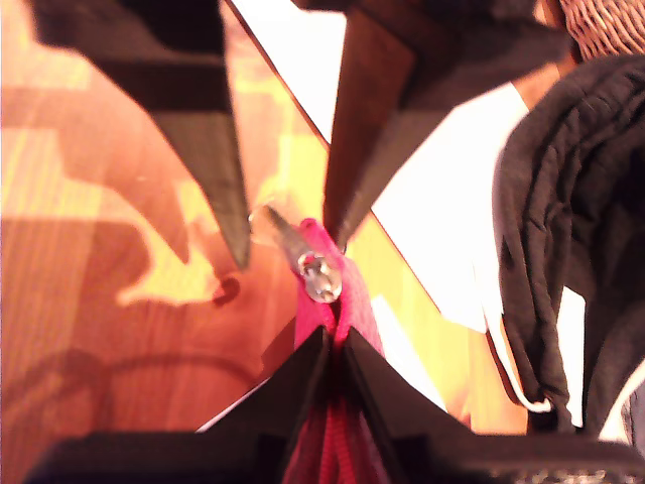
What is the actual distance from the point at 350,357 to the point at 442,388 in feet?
0.656

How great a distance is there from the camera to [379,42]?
0.103 m

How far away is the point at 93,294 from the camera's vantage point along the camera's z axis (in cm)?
20.5

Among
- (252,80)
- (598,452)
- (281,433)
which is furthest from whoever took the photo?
(252,80)

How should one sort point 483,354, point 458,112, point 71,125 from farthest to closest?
point 458,112 → point 483,354 → point 71,125

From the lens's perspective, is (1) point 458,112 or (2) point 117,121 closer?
(2) point 117,121

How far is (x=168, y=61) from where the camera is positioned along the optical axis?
0.077 m

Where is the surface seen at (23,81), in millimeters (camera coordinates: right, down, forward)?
(-141, -75, 211)

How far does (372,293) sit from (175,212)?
0.123 metres

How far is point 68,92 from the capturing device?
219 mm

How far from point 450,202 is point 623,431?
212 millimetres

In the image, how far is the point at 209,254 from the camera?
0.235 m

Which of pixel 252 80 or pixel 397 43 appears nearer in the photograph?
pixel 397 43

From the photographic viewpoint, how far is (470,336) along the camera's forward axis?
309 mm

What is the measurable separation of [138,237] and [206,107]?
147 mm

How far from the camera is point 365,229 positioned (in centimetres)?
28.8

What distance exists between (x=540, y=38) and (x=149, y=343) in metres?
0.194

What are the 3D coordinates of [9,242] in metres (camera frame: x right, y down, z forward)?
(-0.135, -0.001, 0.194)

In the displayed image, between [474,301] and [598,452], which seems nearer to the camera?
[598,452]

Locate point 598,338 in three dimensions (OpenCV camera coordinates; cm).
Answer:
(20.9, 7.3, 35.6)

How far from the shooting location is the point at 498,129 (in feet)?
1.236

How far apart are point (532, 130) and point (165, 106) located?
338 mm

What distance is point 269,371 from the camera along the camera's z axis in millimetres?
236
